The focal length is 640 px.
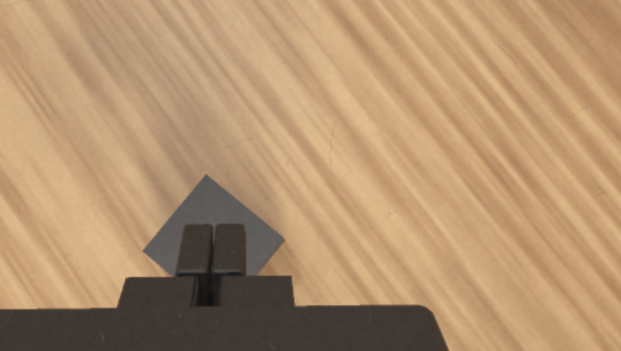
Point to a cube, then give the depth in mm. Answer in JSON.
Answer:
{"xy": [213, 211], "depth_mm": 217}

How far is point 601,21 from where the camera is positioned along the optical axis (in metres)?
0.263

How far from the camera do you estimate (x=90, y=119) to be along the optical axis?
255 millimetres

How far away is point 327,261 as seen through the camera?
0.818 ft

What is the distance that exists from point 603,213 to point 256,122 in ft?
0.453

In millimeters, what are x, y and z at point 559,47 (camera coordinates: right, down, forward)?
(99, -51, 262)

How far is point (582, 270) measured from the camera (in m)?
0.250

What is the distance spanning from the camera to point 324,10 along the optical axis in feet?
0.861

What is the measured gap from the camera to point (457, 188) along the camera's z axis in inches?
9.99

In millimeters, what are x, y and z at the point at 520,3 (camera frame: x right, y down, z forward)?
(84, -70, 264)

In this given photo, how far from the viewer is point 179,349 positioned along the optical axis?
10.7cm

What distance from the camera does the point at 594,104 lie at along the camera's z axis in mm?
259
